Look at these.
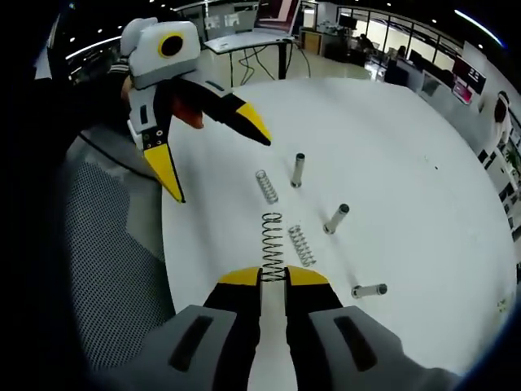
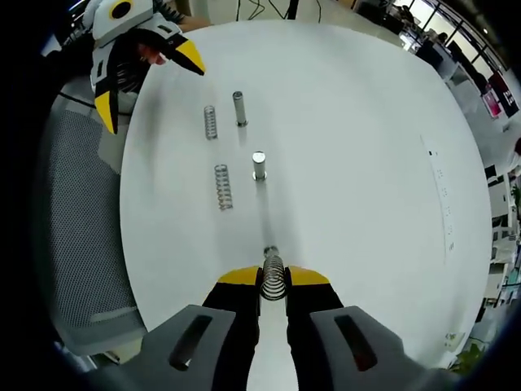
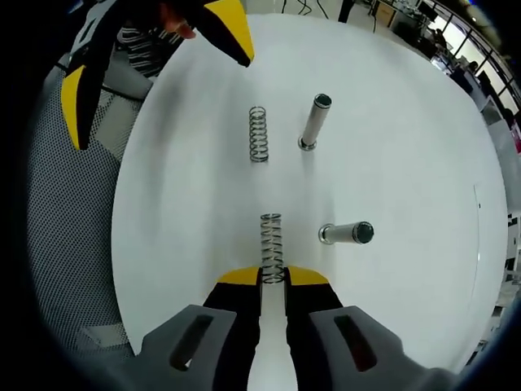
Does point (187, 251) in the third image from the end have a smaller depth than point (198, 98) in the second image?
yes
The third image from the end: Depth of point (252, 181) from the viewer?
0.260 m
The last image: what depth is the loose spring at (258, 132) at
0.152 m
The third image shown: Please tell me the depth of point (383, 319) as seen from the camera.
0.105 m
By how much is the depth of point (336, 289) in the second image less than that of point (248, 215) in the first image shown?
0.050 m
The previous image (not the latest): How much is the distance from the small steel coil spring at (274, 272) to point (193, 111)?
0.246 m
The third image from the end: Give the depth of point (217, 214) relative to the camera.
0.231 m
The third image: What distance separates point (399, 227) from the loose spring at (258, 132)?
0.164 m
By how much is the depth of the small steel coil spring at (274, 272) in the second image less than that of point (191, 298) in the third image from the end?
0.051 m
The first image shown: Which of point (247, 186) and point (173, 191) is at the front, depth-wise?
point (173, 191)
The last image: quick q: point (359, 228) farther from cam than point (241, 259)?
no
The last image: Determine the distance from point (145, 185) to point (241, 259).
0.119 m
